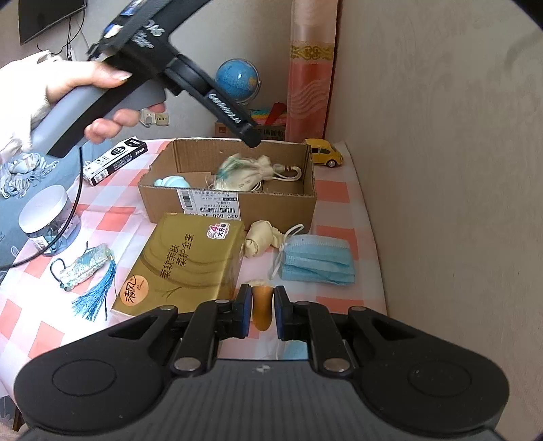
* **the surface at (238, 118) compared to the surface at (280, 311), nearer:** the surface at (280, 311)
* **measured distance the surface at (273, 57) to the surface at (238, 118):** 114.8cm
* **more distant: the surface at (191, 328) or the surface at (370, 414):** the surface at (191, 328)
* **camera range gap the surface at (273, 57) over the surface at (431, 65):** 85.8cm
